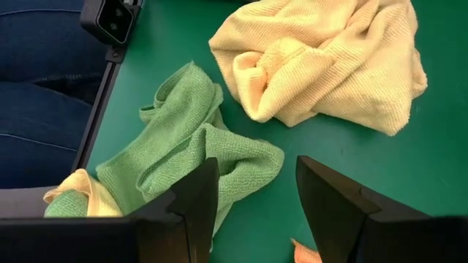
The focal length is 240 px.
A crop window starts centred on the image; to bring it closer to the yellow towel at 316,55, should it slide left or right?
Right
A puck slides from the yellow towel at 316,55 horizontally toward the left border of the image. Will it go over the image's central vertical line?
Yes
